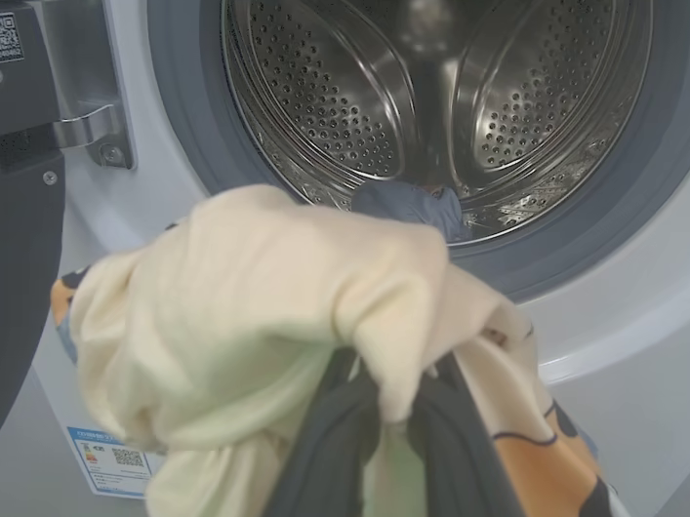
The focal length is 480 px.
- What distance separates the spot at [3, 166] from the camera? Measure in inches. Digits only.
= 9.5
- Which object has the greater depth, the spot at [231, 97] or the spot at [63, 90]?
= spot at [231, 97]
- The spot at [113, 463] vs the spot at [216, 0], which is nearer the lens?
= spot at [216, 0]
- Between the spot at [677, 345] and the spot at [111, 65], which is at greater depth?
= spot at [677, 345]
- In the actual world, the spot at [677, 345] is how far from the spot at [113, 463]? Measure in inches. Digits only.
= 19.3
